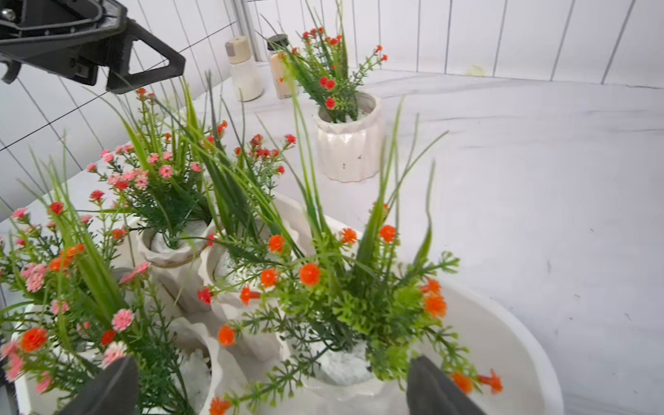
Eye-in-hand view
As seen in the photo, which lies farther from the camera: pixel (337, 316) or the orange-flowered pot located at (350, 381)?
orange-flowered pot located at (350, 381)
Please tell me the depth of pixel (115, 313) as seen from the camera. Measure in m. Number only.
0.161
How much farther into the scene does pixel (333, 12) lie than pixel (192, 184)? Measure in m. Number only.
0.426
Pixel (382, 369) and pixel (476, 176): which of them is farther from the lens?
pixel (476, 176)
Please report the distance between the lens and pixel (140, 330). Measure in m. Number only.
0.161
